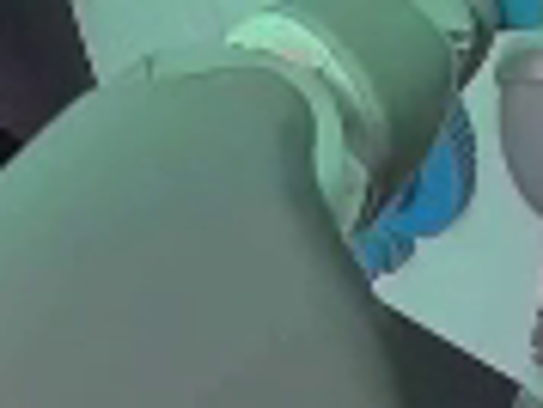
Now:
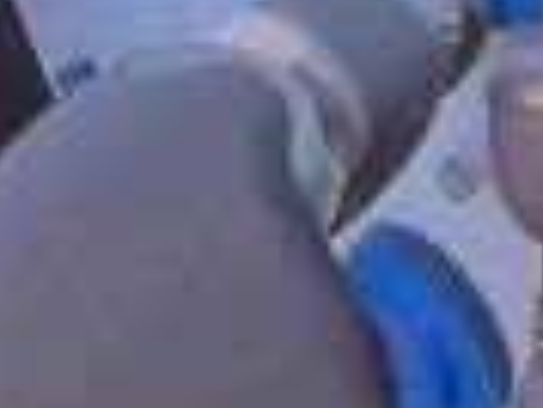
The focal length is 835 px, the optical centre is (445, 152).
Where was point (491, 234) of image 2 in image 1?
hidden
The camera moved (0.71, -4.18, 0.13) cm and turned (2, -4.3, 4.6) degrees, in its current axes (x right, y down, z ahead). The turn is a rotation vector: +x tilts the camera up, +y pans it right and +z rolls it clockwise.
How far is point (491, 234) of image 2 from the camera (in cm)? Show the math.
In image 1: hidden, so can't triangulate
Depth by eye ≈ 21.5 cm
